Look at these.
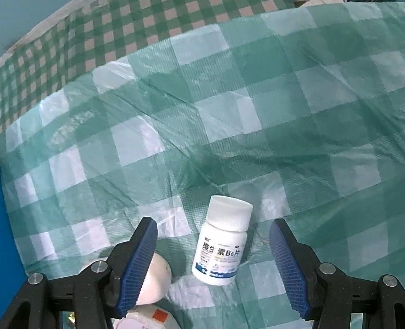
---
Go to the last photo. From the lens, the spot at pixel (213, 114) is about 14.3 cm away.
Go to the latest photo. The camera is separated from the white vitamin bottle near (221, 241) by 11.9 cm.
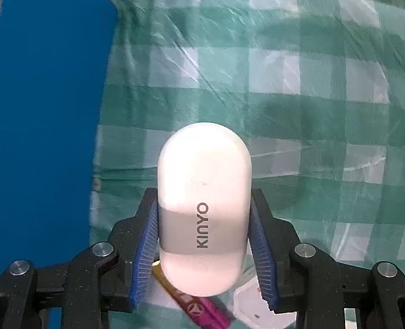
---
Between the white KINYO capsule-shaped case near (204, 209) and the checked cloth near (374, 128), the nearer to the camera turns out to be the white KINYO capsule-shaped case.
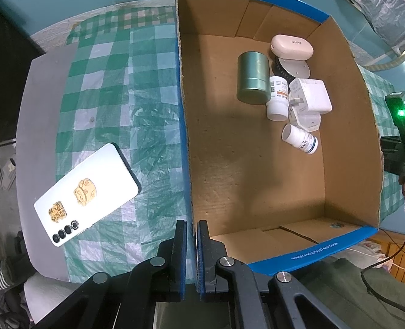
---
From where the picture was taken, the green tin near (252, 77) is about 20.0 cm away.
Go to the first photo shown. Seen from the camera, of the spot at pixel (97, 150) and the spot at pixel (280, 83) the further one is the spot at pixel (97, 150).
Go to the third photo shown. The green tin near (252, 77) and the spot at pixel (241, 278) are 20.8 cm apart.
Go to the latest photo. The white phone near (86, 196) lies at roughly 19.8 cm from the camera.
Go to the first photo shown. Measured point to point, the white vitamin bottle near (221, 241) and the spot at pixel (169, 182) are 5.3 cm apart.
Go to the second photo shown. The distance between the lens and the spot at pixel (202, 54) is 18.0 cm.
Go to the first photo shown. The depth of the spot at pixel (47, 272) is 17.5 cm.
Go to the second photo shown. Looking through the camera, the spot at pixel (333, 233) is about 18.4 cm away.
